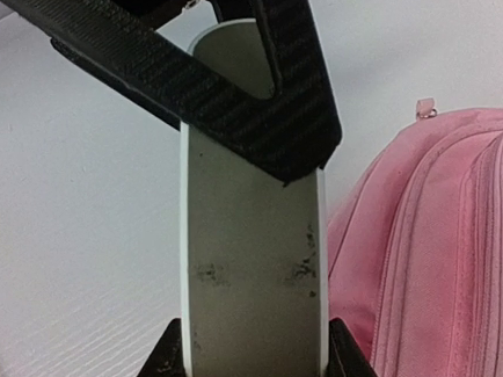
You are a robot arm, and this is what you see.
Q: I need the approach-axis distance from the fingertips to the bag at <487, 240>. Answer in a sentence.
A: Depth-wise, along the approach, the bag lies in front of the fingers by 4.9 cm.
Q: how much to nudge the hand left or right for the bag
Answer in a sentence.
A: The left-right offset of the bag with respect to the end effector is 9.1 cm right.
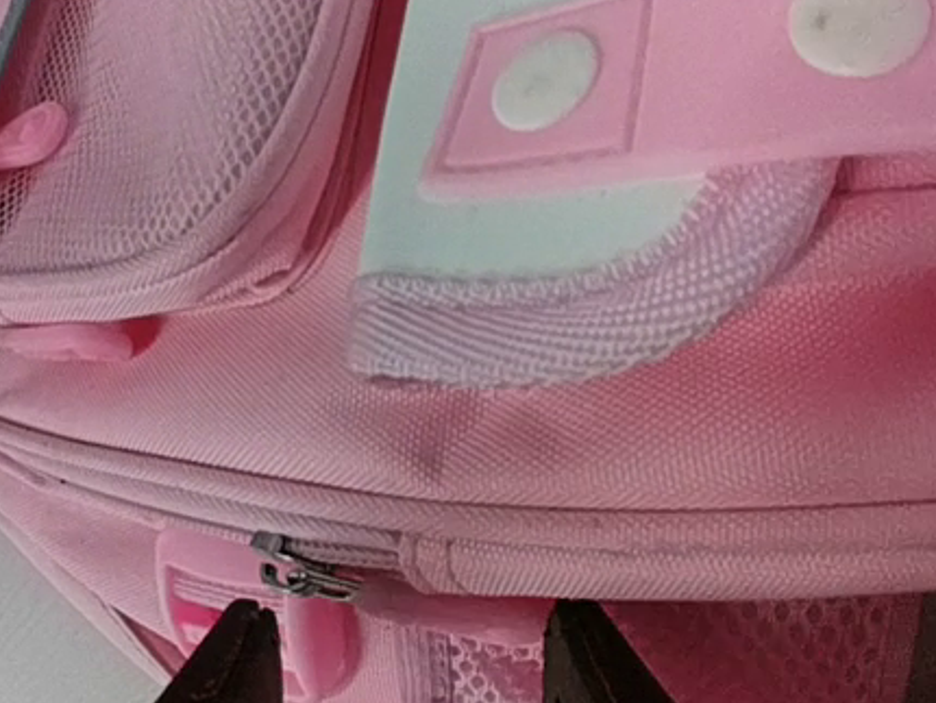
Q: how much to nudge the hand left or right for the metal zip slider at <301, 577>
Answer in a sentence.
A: The left-right offset of the metal zip slider at <301, 577> with respect to the end effector is 1.9 cm left.
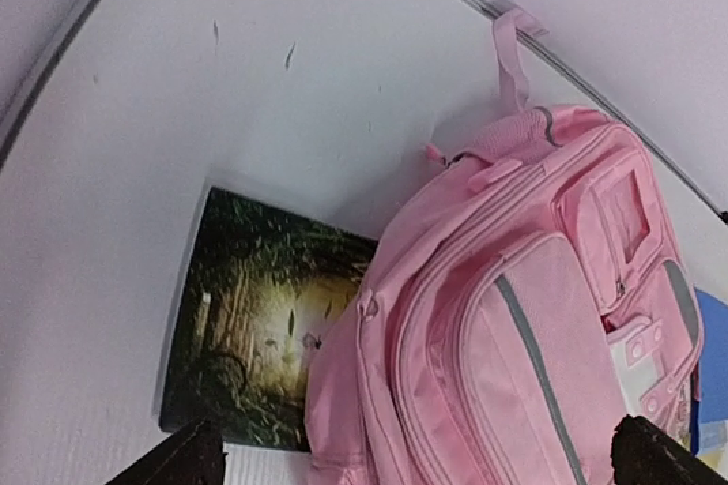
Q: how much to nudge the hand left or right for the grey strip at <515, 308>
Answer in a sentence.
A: The left-right offset of the grey strip at <515, 308> with respect to the end effector is 5.4 cm right.
